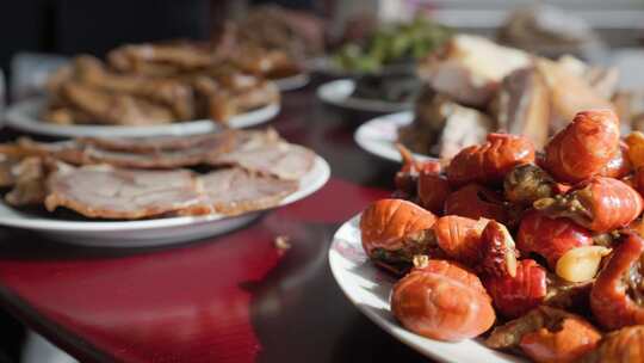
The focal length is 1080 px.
**Question:** The white plate at (353, 103) is how far from the food platter at (191, 127)?
(1) 26.4 cm
(2) 17.7 cm
(3) 58.9 cm
(4) 39.4 cm
**Answer:** 2

**Question:** Tell me how long the plate of fried food at (154, 92) is, end to end.
(1) 17.6 cm
(2) 26.1 cm
**Answer:** 2

**Question:** Which of the plate of fried food at (154, 92) or the brown roasted meat at (185, 152) is the shorter distance from the camera?
(1) the plate of fried food
(2) the brown roasted meat
**Answer:** 2

**Question:** Depth estimate for the food platter at (191, 127), please.
(1) 51.5 cm
(2) 15.0 cm
(3) 27.8 cm
(4) 95.3 cm
**Answer:** 4

**Question:** What is the true 3D distance from the brown roasted meat at (185, 152) to the plate of fried food at (154, 92)?
(1) 23.0 cm
(2) 187.0 cm
(3) 93.0 cm
(4) 46.2 cm
**Answer:** 1

